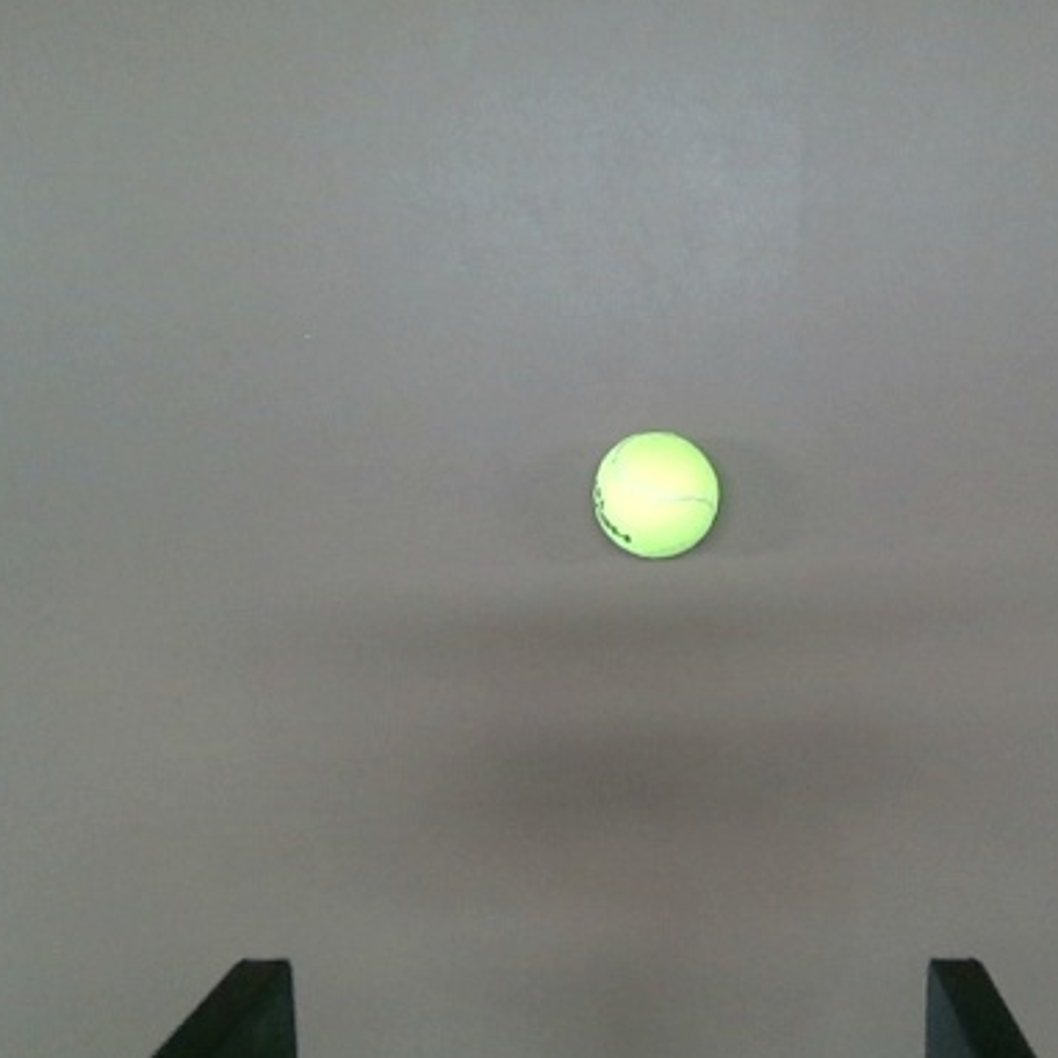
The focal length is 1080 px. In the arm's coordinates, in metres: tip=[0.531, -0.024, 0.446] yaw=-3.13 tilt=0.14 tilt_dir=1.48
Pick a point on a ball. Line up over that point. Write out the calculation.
Ball: pixel (657, 497)
Going straight down, the gripper lands at: (671, 522)
Gap right in the image: about -0.006 m
Gap up in the image: about 0.013 m
Image right, in the arm's axes = (cos(yaw), sin(yaw)) = (cos(-3.13), sin(-3.13)) = (-1.000, -0.012)
Image up, in the arm's axes = (-sin(yaw), cos(yaw)) = (0.012, -1.000)
Move = gap right * image right + gap up * image up = -0.006 * (-1.000, -0.012) + 0.013 * (0.012, -1.000) = (0.006, -0.013) m
Goal = tip + move = (0.531, -0.024) + (0.006, -0.013) = (0.537, -0.037) m
Distance to move = sqrt(0.006^2 + (-0.013)^2) = 0.014 m
Lined up already (within 0.02 m)? 0.014 < 0.02, so yes
